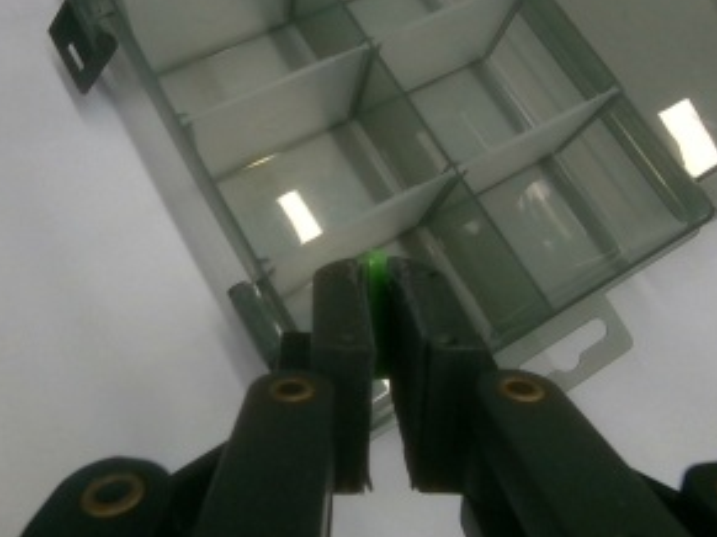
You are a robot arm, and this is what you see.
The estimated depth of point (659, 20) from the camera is 23.9 cm.
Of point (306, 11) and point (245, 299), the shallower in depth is point (245, 299).
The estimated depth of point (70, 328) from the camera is 16.4 cm.
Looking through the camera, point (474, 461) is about 7.4 cm away.
